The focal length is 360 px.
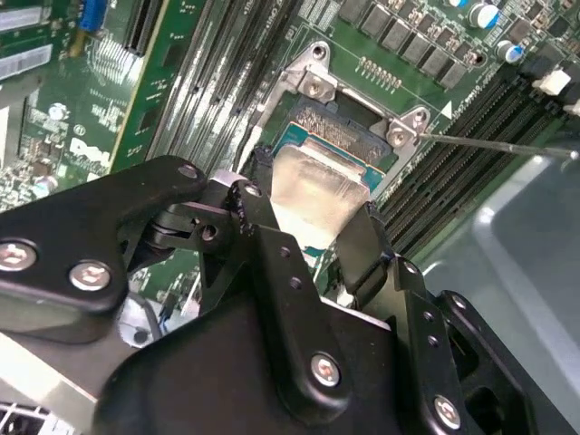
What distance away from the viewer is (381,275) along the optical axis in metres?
0.120

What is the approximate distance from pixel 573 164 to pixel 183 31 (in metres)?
0.180

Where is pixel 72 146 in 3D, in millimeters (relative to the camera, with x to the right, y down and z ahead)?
(-108, -35, 179)

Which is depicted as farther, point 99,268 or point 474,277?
point 474,277

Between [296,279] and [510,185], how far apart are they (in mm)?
159

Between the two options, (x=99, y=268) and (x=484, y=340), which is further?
(x=484, y=340)

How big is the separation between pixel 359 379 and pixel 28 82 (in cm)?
14.8

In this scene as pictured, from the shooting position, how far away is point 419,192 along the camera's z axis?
0.190m

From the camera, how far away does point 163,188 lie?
0.304ft

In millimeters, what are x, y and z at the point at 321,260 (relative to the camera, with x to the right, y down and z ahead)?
(20, 27, 219)

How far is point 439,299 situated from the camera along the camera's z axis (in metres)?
0.113

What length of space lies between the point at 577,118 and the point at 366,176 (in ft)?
0.336

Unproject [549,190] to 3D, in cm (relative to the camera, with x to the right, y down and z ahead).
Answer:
(12.4, -1.2, 16.9)

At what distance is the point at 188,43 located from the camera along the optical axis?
0.148 metres

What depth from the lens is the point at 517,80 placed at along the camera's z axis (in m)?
0.145

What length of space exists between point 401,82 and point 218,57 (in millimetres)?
81

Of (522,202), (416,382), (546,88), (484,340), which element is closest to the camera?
(416,382)

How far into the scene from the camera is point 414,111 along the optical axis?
164mm

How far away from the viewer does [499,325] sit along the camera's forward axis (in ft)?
0.523

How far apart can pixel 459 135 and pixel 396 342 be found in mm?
123

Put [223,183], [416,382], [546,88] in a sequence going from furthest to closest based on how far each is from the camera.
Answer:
[546,88]
[223,183]
[416,382]

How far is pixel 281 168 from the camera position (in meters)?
0.141

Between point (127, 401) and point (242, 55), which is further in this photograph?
point (242, 55)
